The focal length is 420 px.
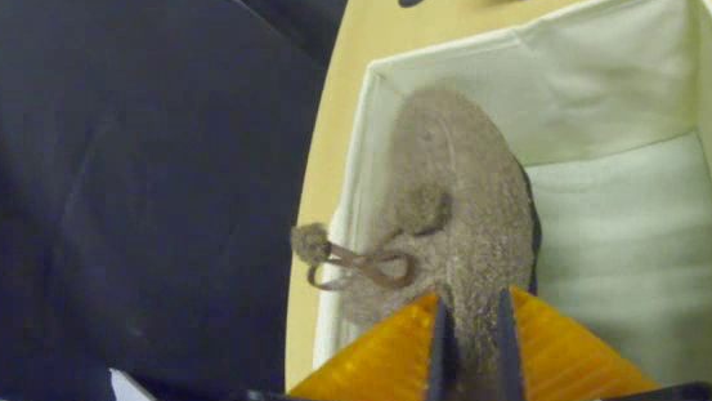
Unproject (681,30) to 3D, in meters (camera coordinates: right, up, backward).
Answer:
(0.164, 0.098, -0.152)

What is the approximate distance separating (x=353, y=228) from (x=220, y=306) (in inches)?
29.47

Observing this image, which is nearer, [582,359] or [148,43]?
[582,359]

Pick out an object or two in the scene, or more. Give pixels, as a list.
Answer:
- fuzzy brown lace-tied shoe (456, 199)

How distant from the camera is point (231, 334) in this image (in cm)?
88.0

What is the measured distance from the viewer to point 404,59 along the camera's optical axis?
0.751ft

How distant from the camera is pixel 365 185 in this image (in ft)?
0.74

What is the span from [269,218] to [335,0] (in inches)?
21.39

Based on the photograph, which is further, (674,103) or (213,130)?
(213,130)

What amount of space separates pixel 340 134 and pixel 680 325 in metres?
0.44

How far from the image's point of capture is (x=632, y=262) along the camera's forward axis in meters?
0.25

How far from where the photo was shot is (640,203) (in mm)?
261

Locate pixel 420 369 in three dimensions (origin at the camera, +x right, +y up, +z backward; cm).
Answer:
(1.4, -5.1, -10.3)

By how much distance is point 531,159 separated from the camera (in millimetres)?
321

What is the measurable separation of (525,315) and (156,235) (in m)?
0.78

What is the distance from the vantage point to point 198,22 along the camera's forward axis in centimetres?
72.6

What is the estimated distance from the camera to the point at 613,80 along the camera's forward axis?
8.11 inches

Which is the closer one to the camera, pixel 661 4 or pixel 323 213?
pixel 661 4
